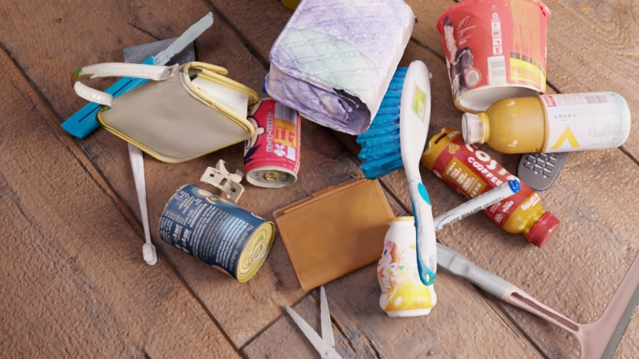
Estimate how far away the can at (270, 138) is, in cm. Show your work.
Opposite edges: (269, 97), (268, 188)
Actual size: about 10.9 cm
Apparent size = sqrt((269 - 268)^2 + (188 - 97)^2) = 91 px
Focal length: about 740 px
Depth = focal length * actual size / apparent size = 740 * 10.9 / 91 = 88.6 cm
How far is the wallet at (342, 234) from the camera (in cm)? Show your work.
Opposite edges: (288, 255), (392, 210)
Actual size: about 13.2 cm
Apparent size = sqrt((392 - 288)^2 + (255 - 210)^2) = 113 px
Depth = focal length * actual size / apparent size = 740 * 13.2 / 113 = 86.4 cm
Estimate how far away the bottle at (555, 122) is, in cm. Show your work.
Opposite edges: (462, 128), (630, 119)
Actual size: about 19.5 cm
Apparent size = sqrt((630 - 462)^2 + (128 - 119)^2) = 168 px
Depth = focal length * actual size / apparent size = 740 * 19.5 / 168 = 85.9 cm
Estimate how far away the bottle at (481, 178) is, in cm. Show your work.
Opposite edges: (430, 138), (551, 235)
Actual size: about 18.1 cm
Apparent size = sqrt((551 - 430)^2 + (235 - 138)^2) = 155 px
Depth = focal length * actual size / apparent size = 740 * 18.1 / 155 = 86.4 cm
